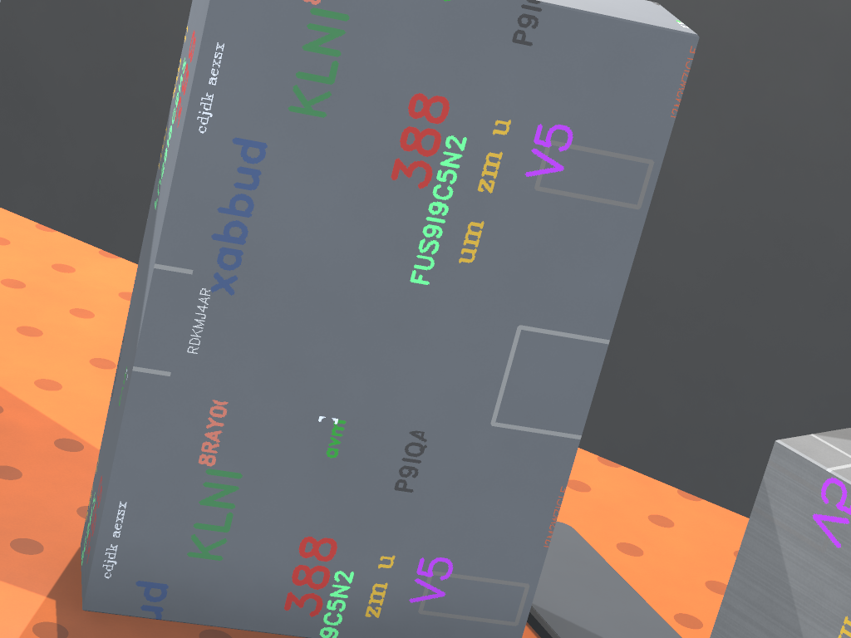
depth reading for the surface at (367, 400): 0.80 metres.
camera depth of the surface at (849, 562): 0.71 metres.
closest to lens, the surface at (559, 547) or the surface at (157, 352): The surface at (157, 352).
